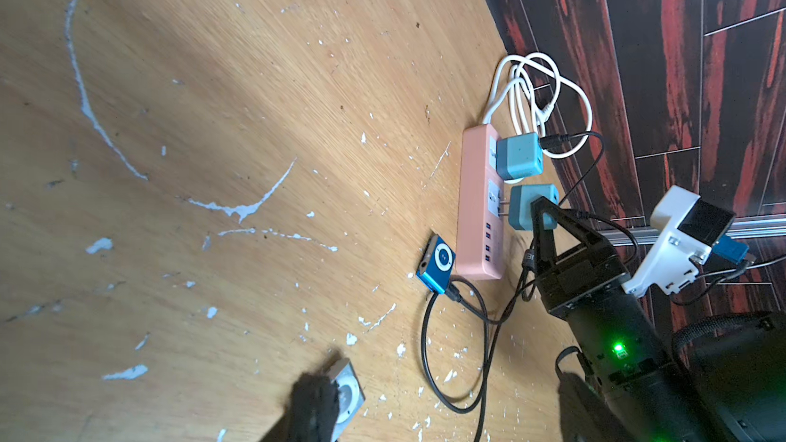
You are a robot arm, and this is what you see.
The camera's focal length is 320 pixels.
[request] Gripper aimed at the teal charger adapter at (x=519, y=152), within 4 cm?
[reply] nope
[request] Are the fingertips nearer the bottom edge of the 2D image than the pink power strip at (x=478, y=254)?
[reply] yep
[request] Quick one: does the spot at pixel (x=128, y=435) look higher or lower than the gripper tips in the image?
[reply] lower
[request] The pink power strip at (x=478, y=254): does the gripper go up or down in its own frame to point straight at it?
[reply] down
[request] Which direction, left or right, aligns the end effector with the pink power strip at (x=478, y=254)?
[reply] right
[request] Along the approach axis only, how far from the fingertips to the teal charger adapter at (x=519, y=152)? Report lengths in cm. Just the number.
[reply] 25.7
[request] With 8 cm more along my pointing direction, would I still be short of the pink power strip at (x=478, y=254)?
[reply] yep
